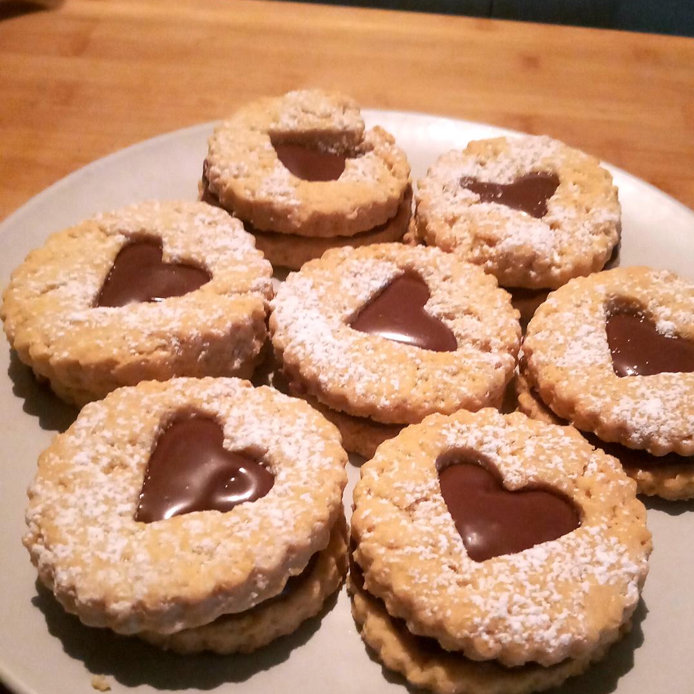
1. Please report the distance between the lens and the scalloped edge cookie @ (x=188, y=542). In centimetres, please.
Around 23.5 centimetres.
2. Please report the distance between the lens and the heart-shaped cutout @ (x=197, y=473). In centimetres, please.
Around 24.7 centimetres.
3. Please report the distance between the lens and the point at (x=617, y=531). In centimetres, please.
Around 24.7 centimetres.
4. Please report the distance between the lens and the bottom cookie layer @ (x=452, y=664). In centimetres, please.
Around 23.7 centimetres.
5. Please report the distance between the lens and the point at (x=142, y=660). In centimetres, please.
Around 23.6 centimetres.
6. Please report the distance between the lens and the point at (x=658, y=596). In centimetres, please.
Around 25.6 centimetres.
